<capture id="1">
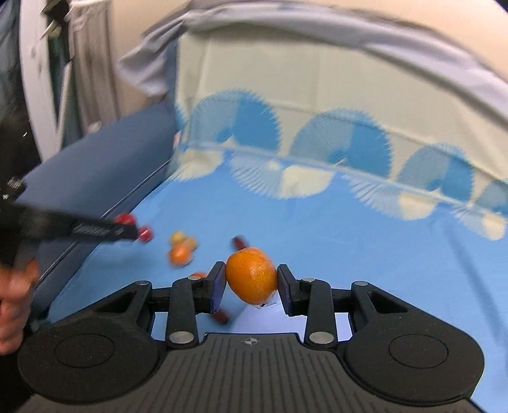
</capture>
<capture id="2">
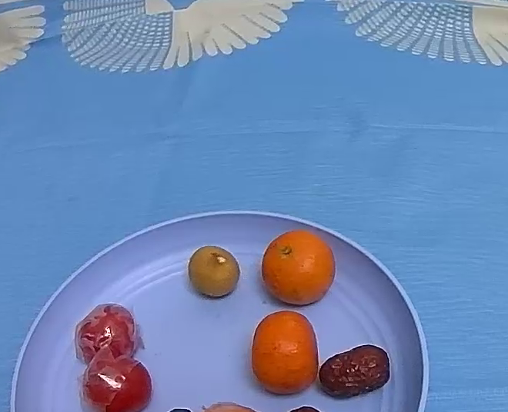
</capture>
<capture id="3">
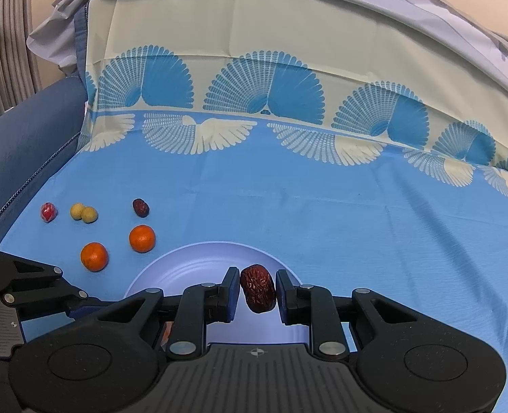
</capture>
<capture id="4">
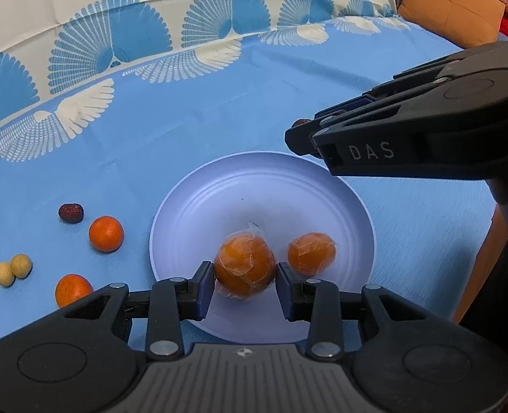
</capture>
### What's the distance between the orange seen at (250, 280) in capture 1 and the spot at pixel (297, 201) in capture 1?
Approximately 400 mm

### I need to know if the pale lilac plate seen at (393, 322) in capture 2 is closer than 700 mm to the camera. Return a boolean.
True

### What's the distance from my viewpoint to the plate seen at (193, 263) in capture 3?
Approximately 288 mm

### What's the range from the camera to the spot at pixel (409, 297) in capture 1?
Approximately 311 mm

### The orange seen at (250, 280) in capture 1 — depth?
Approximately 135 mm

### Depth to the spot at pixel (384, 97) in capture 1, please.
Approximately 470 mm

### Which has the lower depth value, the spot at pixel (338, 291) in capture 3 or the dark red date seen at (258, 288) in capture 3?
The dark red date seen at (258, 288) in capture 3

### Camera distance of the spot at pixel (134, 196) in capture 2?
Approximately 398 mm

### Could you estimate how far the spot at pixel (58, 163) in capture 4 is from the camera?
Approximately 326 mm

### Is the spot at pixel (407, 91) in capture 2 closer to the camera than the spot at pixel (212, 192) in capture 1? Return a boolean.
True

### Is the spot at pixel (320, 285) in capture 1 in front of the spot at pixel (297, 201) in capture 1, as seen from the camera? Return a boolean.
True

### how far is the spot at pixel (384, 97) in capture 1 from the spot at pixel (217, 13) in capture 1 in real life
Approximately 497 mm

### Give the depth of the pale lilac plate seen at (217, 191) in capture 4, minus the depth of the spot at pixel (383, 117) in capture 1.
-205 mm

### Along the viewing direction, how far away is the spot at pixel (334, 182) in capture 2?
Approximately 378 mm

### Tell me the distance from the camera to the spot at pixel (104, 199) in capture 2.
Approximately 400 mm

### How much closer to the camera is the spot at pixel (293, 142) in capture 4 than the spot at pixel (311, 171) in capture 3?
286 mm

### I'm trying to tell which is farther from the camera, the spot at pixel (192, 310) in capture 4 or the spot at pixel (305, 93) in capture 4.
The spot at pixel (305, 93) in capture 4

